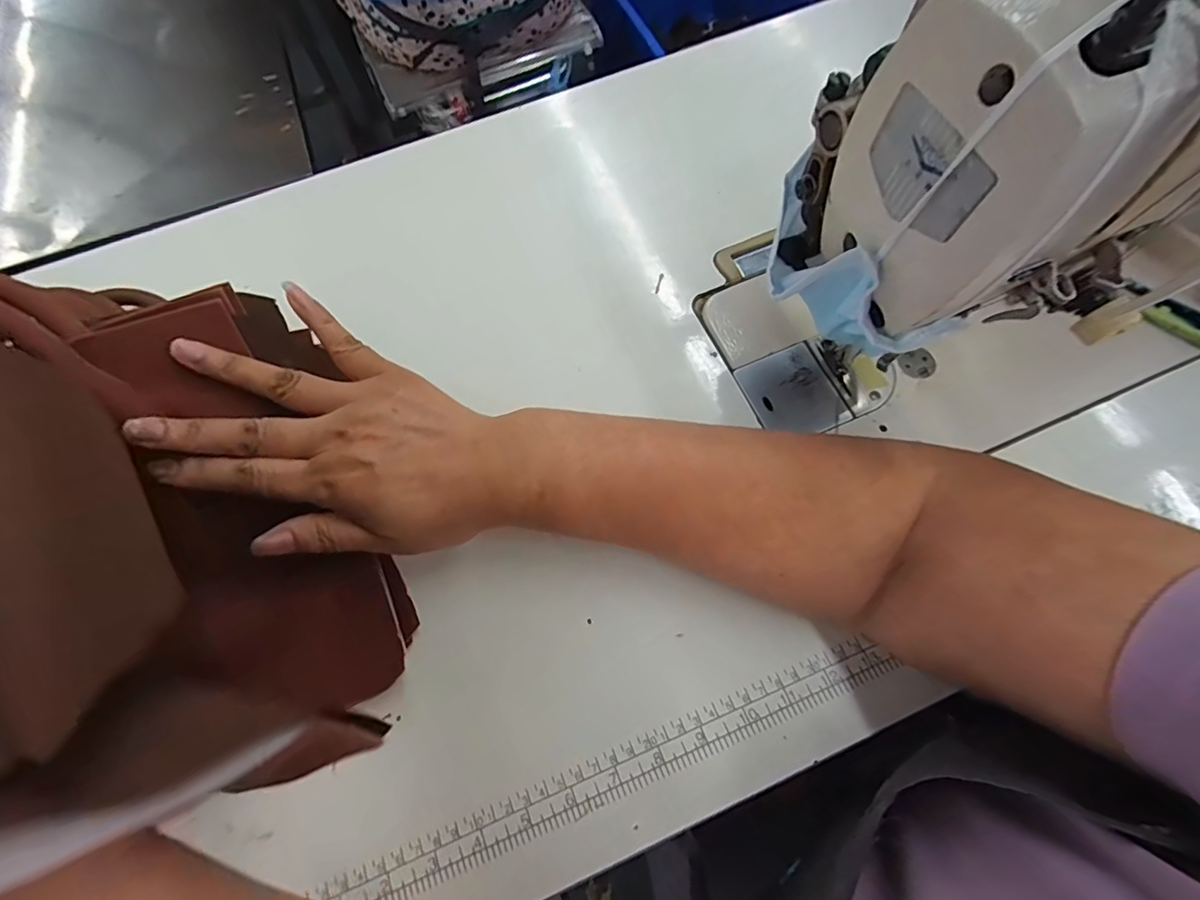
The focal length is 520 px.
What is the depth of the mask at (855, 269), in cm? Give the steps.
Endpoints: (795, 163), (949, 333)
True size ≈ 11.6 cm
Size in the image = √((949 - 795)² + (333 - 163)²) = 229 px
Depth = focal length · true size / size in the image = 520 · 11.6 / 229 = 26.3 cm
